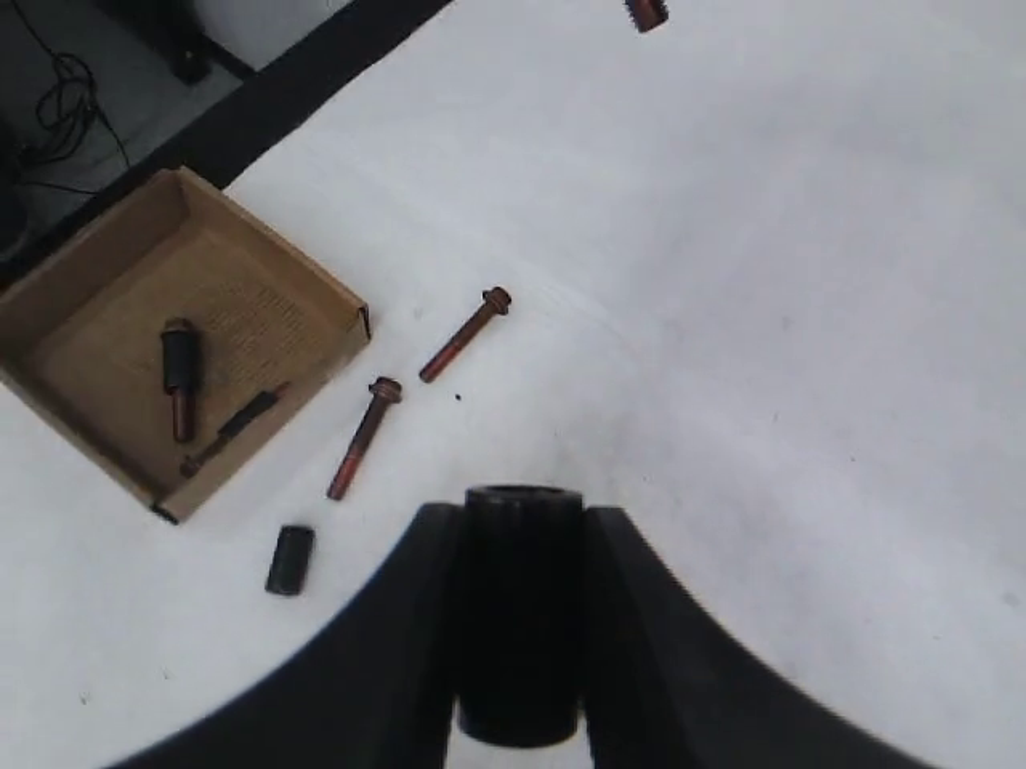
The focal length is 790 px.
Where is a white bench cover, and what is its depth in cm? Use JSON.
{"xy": [770, 321], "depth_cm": 48.9}
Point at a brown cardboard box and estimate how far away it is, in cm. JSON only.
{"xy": [96, 273], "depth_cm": 47.2}
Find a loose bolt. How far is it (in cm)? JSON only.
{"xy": [467, 335], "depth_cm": 46.8}
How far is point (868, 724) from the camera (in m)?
0.39
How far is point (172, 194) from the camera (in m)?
0.48
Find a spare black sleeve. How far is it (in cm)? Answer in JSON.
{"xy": [290, 558], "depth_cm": 40.4}
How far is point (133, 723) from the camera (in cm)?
38.2
